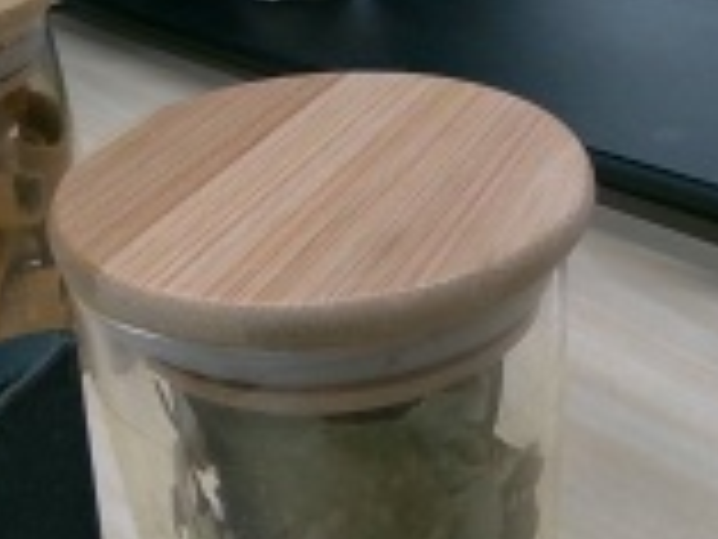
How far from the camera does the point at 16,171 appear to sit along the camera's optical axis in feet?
0.672

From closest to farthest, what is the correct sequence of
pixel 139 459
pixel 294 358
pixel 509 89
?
pixel 294 358, pixel 139 459, pixel 509 89

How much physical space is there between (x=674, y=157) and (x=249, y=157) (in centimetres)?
20.5

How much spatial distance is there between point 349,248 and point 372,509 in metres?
0.031

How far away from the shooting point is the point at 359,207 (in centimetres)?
11.4

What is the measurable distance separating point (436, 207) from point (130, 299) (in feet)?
0.114

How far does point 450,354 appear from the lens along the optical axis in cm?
10.5

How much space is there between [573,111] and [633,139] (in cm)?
3.0

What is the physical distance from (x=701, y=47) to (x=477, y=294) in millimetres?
320

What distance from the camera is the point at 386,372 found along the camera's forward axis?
104mm

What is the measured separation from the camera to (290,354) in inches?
3.93

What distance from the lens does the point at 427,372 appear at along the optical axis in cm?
10.6

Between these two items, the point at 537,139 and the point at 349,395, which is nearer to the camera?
the point at 349,395

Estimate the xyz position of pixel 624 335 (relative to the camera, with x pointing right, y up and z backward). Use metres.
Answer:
(0.063, -0.016, -0.231)

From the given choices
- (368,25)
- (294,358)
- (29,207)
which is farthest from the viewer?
(368,25)

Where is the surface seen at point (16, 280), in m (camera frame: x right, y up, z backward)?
(-0.070, -0.003, -0.214)

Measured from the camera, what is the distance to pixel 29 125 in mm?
205

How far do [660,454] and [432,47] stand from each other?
0.784 ft

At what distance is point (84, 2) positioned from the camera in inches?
18.75

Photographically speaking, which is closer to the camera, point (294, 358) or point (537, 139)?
point (294, 358)

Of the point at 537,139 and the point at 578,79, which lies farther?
the point at 578,79

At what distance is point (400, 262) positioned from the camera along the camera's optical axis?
0.341 feet

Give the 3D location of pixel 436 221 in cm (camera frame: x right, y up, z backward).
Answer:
(0.9, 0.5, -11.1)
